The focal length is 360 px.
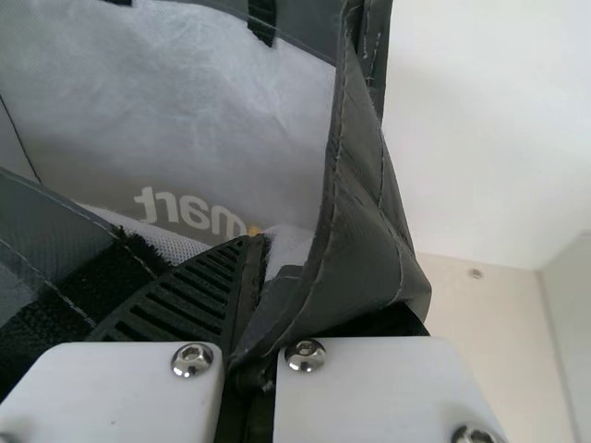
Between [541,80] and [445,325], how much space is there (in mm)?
294

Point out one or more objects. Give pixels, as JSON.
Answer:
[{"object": "bag", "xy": [355, 250]}]

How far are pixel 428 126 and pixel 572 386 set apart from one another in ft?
1.086

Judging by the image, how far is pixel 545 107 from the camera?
31.9 centimetres

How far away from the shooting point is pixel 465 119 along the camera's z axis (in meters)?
0.344

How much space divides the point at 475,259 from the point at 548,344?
0.132 m

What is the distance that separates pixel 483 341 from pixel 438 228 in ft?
0.490

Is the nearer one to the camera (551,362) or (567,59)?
(567,59)

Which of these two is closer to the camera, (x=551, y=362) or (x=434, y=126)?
(x=434, y=126)

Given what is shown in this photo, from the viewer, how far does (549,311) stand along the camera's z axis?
1.503 ft

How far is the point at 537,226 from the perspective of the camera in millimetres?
434

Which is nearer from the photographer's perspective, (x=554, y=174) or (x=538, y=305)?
(x=554, y=174)

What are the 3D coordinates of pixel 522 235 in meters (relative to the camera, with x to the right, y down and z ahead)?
(0.283, 0.019, 0.451)

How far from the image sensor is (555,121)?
32.7 centimetres

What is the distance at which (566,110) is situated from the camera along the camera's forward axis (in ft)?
1.043

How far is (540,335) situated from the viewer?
44.8cm

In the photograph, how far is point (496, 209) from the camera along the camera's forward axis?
16.75 inches

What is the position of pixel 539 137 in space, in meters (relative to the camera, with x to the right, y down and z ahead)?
(0.232, -0.080, 0.343)
